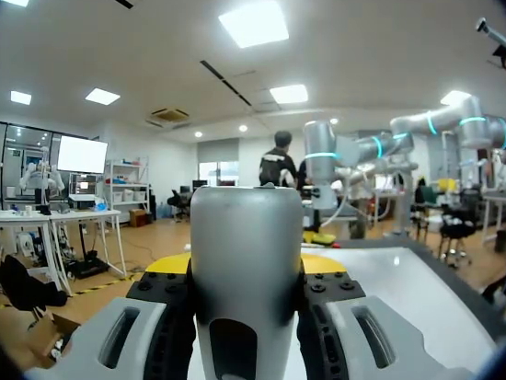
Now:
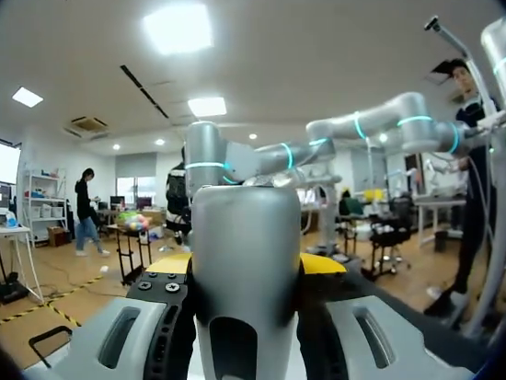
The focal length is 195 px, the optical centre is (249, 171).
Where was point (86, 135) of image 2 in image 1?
[168, 125]
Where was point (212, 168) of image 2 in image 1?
[328, 158]
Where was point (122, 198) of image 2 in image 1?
[205, 182]
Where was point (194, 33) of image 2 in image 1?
[271, 28]
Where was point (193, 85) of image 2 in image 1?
[274, 74]
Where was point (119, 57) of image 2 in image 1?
[196, 54]
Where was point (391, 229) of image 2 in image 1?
[459, 222]
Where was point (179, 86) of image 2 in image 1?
[260, 76]
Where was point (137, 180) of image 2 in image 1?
[220, 165]
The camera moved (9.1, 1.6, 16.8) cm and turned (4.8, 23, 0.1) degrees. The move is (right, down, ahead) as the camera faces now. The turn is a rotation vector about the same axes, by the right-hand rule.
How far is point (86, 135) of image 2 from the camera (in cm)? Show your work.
Match in image 1: (168, 125)
Lens distortion: too large to triangulate
Depth by eye ≈ 348.7 cm
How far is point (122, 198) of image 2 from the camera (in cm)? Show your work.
Match in image 1: (205, 182)
Lens distortion: too large to triangulate
Depth by eye ≈ 454.4 cm
